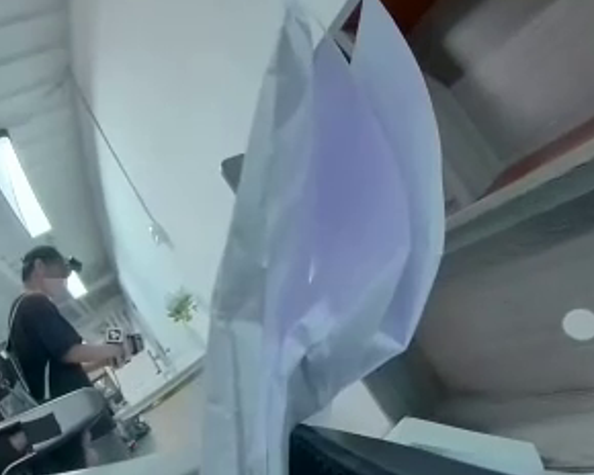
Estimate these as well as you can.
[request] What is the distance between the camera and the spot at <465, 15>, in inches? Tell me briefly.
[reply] In this image, the depth of the spot at <465, 15> is roughly 11.2 inches.
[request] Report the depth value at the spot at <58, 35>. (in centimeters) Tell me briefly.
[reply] From the viewpoint of this photo, the spot at <58, 35> is 130.5 centimeters away.
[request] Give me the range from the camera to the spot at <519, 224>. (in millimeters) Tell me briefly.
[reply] Measured from the camera, the spot at <519, 224> is 333 millimeters away.
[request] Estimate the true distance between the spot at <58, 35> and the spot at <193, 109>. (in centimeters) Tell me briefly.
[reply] The distance of the spot at <58, 35> from the spot at <193, 109> is about 137.6 centimeters.
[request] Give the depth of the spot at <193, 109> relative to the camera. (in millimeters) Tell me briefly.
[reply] Along the camera's viewing axis, the spot at <193, 109> is 778 millimeters out.
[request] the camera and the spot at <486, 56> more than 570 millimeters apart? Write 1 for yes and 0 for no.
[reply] 0
